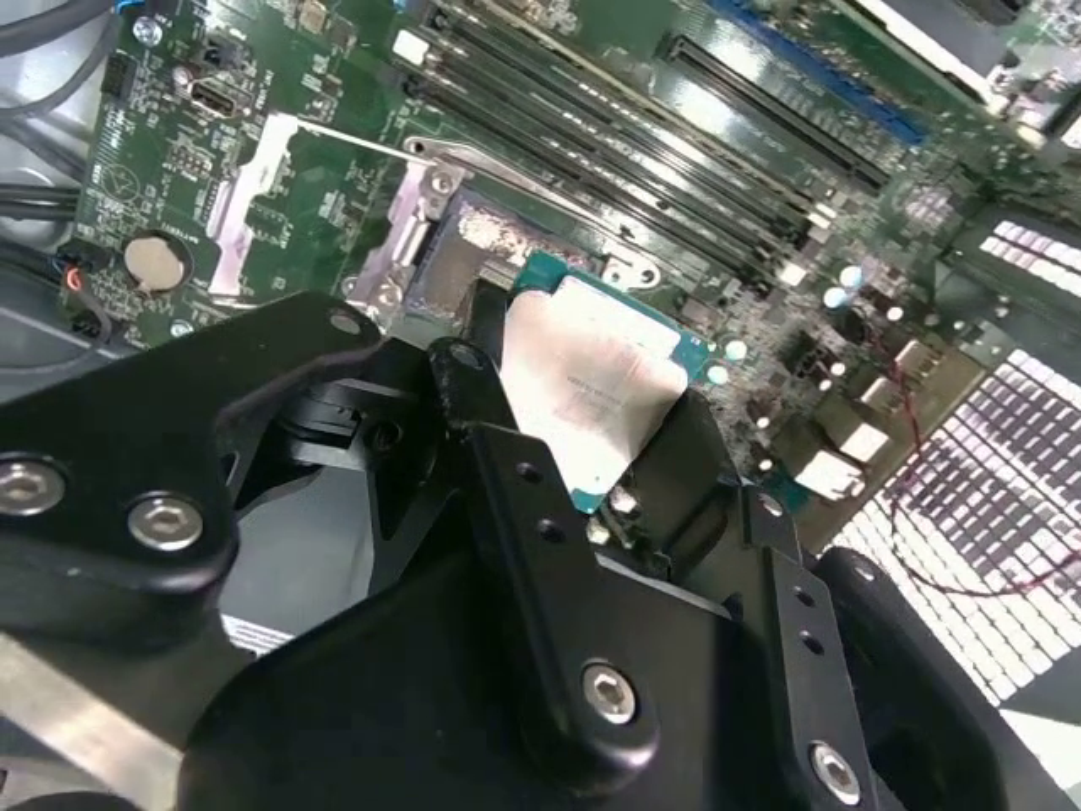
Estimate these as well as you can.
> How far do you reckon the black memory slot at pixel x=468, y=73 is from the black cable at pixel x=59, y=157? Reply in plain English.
The real-world distance between the black memory slot at pixel x=468, y=73 and the black cable at pixel x=59, y=157 is approximately 152 mm.
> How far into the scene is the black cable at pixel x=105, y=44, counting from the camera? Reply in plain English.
The camera depth at the black cable at pixel x=105, y=44 is 182 mm.
